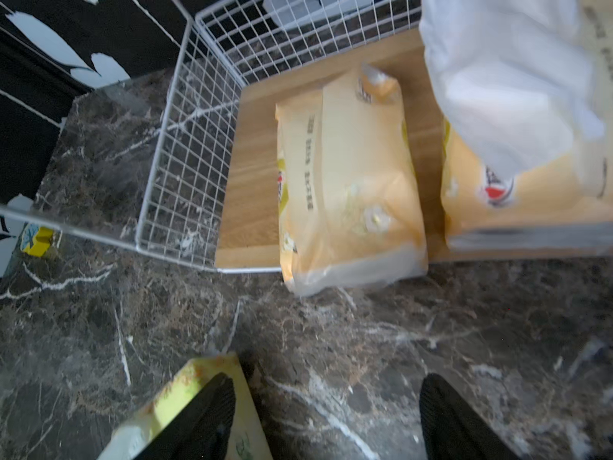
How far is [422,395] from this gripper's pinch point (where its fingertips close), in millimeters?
35

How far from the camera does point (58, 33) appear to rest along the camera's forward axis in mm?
433

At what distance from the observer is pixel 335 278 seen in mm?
137

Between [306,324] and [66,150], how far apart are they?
0.53 meters

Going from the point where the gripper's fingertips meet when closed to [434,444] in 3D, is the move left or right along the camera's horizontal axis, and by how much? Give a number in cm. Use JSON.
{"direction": "right", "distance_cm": 3.4}

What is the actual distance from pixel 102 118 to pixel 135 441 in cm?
47.1

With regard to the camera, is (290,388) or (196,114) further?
(196,114)

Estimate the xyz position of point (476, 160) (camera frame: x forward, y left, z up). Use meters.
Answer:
(0.115, -0.079, 0.030)

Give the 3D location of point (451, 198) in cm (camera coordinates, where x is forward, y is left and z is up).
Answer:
(12.2, -7.1, 1.4)

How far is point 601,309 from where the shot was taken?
0.13m

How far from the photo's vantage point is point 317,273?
0.14 metres

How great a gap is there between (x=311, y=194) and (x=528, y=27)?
0.12 metres

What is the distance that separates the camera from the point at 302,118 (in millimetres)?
167

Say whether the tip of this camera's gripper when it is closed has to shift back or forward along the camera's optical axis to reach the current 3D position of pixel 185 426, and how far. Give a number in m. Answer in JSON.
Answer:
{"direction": "back", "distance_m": 0.026}

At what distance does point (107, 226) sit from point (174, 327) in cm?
18.9

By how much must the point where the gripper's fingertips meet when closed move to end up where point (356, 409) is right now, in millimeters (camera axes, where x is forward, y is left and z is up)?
(75, -27, -60)

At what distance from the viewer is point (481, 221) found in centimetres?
11.1

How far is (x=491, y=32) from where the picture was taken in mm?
119

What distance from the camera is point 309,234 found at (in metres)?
0.14

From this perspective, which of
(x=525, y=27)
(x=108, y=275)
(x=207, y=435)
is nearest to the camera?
(x=207, y=435)

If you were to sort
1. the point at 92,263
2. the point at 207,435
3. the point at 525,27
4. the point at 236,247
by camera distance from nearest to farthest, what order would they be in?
the point at 207,435 → the point at 525,27 → the point at 236,247 → the point at 92,263

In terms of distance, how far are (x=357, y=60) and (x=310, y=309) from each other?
0.688 ft

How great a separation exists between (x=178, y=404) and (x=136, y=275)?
0.19 meters

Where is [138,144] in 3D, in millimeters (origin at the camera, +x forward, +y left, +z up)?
(383, 236, 112)

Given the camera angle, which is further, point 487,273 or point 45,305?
point 45,305

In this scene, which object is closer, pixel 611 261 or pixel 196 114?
pixel 611 261

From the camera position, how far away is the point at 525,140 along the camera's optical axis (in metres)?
0.10
